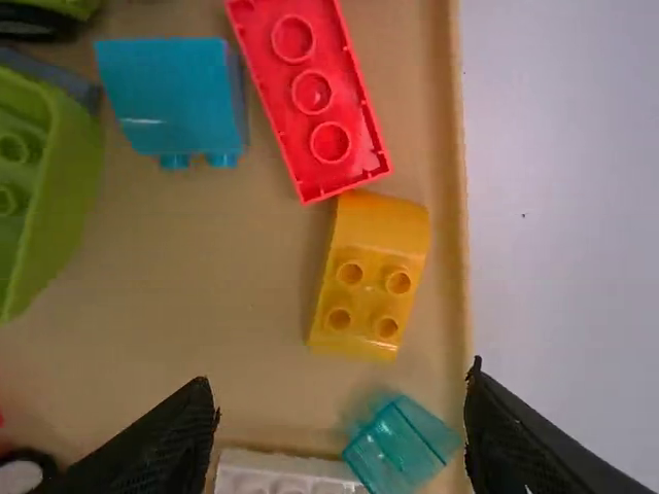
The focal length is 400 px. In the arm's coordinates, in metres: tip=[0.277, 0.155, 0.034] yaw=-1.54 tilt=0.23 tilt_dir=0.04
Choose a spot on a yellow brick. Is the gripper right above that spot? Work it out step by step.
Yellow brick: pixel (367, 278)
Going straight down, the gripper lands at: (340, 325)
Gap right in the image ≈ 0.008 m
Gap up in the image ≈ 0.016 m
Image right, in the arm's axes = (cos(yaw), sin(yaw)) = (cos(-1.54), sin(-1.54)) = (0.031, -1.000)
Image up, in the arm's axes = (-sin(yaw), cos(yaw)) = (1.000, 0.031)
Move = gap right · image right + gap up · image up = 0.008 · (0.031, -1.000) + 0.016 · (1.000, 0.031) = (0.016, -0.008) m
New position = tip + move = (0.277, 0.155) + (0.016, -0.008) = (0.293, 0.147) m
Length of the move = √(0.016² + (-0.008)²) = 0.018 m
Lined up (within 0.02 m)? 0.018 < 0.02, so yes
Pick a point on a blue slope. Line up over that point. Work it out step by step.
Blue slope: pixel (170, 93)
Going straight down, the gripper lands at: (340, 325)
Gap right in the image ≈ -0.045 m
Gap up in the image ≈ 0.071 m
Image right, in the arm's axes = (cos(yaw), sin(yaw)) = (cos(-1.54), sin(-1.54)) = (0.031, -1.000)
Image up, in the arm's axes = (-sin(yaw), cos(yaw)) = (1.000, 0.031)
Move = gap right · image right + gap up · image up = -0.045 · (0.031, -1.000) + 0.071 · (1.000, 0.031) = (0.070, 0.047) m
New position = tip + move = (0.277, 0.155) + (0.070, 0.047) = (0.347, 0.202) m
Length of the move = √(0.070² + 0.047²) = 0.084 m
Lined up to begin with (within 0.02 m)? 0.084 ≥ 0.02, so no
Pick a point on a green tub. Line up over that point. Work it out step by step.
Green tub: pixel (57, 206)
Going straight down, the gripper lands at: (340, 325)
Gap right in the image ≈ -0.077 m
Gap up in the image ≈ 0.042 m
Image right, in the arm's axes = (cos(yaw), sin(yaw)) = (cos(-1.54), sin(-1.54)) = (0.031, -1.000)
Image up, in the arm's axes = (-sin(yaw), cos(yaw)) = (1.000, 0.031)
Move = gap right · image right + gap up · image up = -0.077 · (0.031, -1.000) + 0.042 · (1.000, 0.031) = (0.040, 0.078) m
New position = tip + move = (0.277, 0.155) + (0.040, 0.078) = (0.317, 0.233) m
Length of the move = √(0.040² + 0.078²) = 0.088 m
Lined up to begin with (within 0.02 m)? 0.088 ≥ 0.02, so no
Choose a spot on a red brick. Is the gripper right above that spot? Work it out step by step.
Red brick: pixel (308, 93)
Going straight down, the gripper lands at: (340, 325)
Gap right in the image ≈ -0.010 m
Gap up in the image ≈ 0.074 m
Image right, in the arm's axes = (cos(yaw), sin(yaw)) = (cos(-1.54), sin(-1.54)) = (0.031, -1.000)
Image up, in the arm's axes = (-sin(yaw), cos(yaw)) = (1.000, 0.031)
Move = gap right · image right + gap up · image up = -0.010 · (0.031, -1.000) + 0.074 · (1.000, 0.031) = (0.074, 0.012) m
New position = tip + move = (0.277, 0.155) + (0.074, 0.012) = (0.351, 0.167) m
Length of the move = √(0.074² + 0.012²) = 0.075 m
Lined up (within 0.02 m)? 0.075 ≥ 0.02, so no
